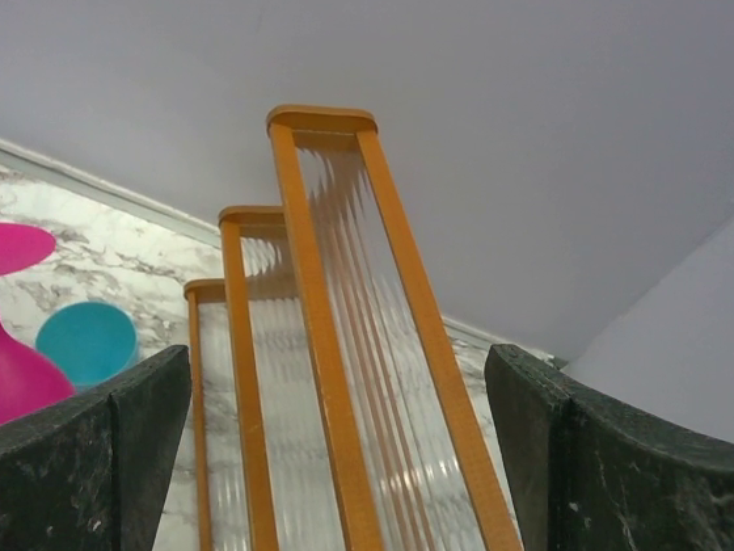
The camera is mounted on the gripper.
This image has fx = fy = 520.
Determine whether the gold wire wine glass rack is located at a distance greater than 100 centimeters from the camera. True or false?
I don't see any gold wire wine glass rack in this image.
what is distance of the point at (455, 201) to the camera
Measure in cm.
63.5 centimeters
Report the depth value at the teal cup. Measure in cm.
49.0 centimeters
